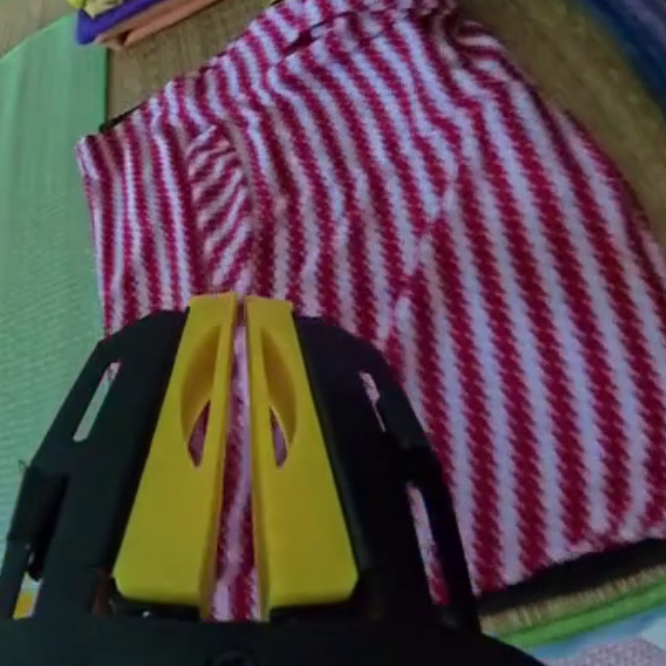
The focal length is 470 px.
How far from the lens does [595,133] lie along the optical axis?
348 mm

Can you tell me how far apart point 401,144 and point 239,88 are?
180 millimetres

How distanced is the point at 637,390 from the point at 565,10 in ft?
1.266

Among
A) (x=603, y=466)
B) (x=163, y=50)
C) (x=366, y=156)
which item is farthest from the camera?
(x=163, y=50)

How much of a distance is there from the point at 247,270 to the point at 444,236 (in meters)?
0.145

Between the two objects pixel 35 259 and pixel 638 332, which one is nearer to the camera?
pixel 638 332

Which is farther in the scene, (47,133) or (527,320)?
(47,133)

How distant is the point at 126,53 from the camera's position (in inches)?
21.48

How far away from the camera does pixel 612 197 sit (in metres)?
0.255

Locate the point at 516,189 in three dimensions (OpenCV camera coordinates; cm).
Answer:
(11.8, -8.8, 27.9)

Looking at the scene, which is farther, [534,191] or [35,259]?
[35,259]

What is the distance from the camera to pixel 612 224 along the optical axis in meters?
0.253

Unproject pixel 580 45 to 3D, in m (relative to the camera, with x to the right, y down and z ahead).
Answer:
(0.250, -0.265, 0.369)

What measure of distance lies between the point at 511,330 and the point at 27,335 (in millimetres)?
482

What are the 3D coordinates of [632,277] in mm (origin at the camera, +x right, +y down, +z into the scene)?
(176, -30, 246)

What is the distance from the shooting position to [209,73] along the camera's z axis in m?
0.427

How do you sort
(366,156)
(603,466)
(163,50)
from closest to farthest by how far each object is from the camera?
(603,466)
(366,156)
(163,50)

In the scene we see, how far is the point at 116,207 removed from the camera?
423 millimetres

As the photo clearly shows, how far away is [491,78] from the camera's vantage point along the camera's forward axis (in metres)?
0.297

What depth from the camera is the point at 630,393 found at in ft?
0.776

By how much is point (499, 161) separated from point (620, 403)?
0.164 metres

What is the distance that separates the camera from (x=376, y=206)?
33.8 cm

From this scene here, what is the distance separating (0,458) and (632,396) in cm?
57.1
